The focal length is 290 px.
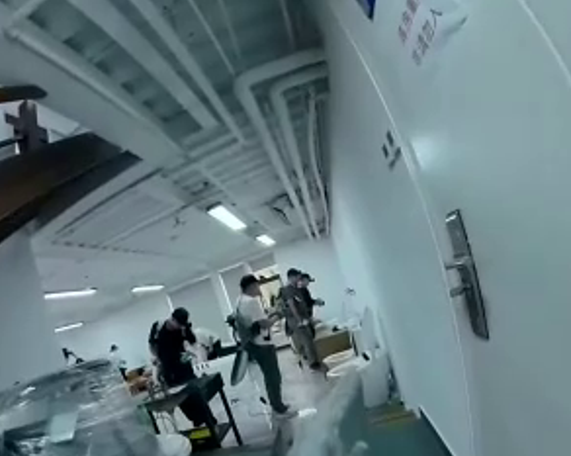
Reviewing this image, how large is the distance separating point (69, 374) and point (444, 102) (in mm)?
1344

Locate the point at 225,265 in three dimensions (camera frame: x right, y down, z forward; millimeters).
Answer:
(-892, 530, 4409)

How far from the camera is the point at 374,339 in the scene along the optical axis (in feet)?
9.262

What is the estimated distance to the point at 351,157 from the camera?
1.958 m

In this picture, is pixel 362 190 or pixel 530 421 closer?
pixel 530 421

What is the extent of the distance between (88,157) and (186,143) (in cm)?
87.4

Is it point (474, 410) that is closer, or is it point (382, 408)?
point (474, 410)

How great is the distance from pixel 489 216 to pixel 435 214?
0.951ft

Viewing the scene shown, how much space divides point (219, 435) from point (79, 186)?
7.955 ft

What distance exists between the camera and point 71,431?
635 millimetres

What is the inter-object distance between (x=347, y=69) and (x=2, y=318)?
2.627 meters

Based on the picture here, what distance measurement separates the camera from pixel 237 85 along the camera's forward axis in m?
1.647

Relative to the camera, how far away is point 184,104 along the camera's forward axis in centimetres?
174.7

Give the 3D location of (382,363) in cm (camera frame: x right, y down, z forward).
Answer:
(96.9, 124.7, 258.8)

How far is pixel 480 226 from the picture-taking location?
629mm

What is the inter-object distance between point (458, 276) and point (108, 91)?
5.772ft

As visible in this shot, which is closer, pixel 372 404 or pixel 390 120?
pixel 390 120

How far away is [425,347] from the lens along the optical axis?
1.319 metres

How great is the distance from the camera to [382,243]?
1818 millimetres

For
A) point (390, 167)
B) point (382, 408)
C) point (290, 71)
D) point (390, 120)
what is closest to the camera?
point (390, 120)

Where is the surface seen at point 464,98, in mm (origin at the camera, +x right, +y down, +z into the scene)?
(344, -274, 564)

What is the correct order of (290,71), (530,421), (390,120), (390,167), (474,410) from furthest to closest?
(290,71) > (390,167) > (390,120) > (474,410) > (530,421)

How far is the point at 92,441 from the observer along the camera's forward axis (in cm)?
68.8
